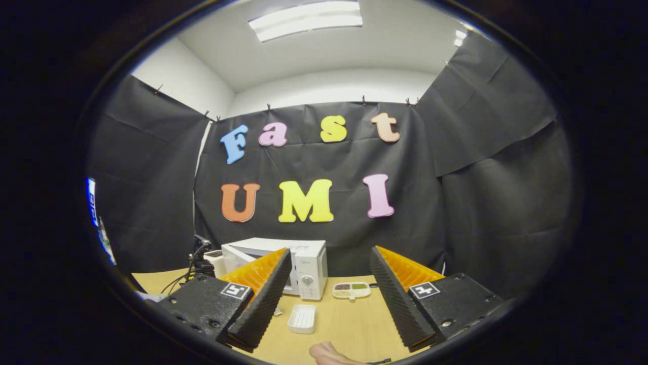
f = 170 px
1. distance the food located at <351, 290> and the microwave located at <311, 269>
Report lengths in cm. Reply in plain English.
A string stretched from the food located at <351, 290> to the microwave located at <311, 269> would measure 25.1cm.
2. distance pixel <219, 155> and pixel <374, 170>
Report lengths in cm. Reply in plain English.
A string stretched from pixel <219, 155> to pixel <374, 170> would measure 113.6cm.
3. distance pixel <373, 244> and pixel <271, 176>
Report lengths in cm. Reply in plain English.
A string stretched from pixel <373, 244> to pixel <271, 176> would measure 83.7cm.
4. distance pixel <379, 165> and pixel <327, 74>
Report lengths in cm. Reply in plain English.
A string stretched from pixel <379, 165> to pixel <327, 74> would measure 175.6cm.
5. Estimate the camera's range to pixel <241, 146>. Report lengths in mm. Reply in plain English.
Along the camera's viewing axis, pixel <241, 146> is 1066mm out.
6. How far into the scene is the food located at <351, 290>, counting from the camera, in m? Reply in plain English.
The z-distance from the camera to the food located at <351, 290> is 0.560m.
